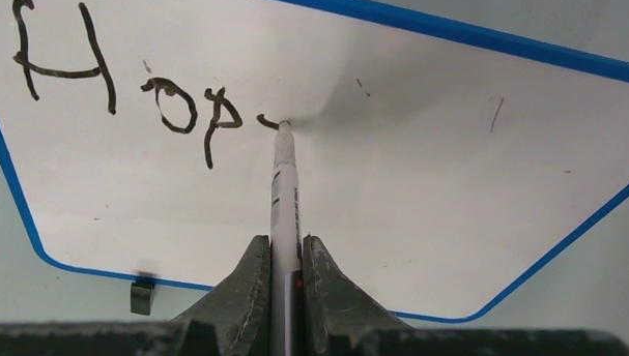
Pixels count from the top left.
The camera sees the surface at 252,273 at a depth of 0.11 m.
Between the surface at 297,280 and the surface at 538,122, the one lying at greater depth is the surface at 538,122.
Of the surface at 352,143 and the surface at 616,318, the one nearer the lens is the surface at 352,143.
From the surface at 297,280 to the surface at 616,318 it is 0.37 m.
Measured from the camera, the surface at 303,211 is 0.23 m away.
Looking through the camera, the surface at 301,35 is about 0.16 m away.
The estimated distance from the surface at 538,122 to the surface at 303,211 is 0.12 m.
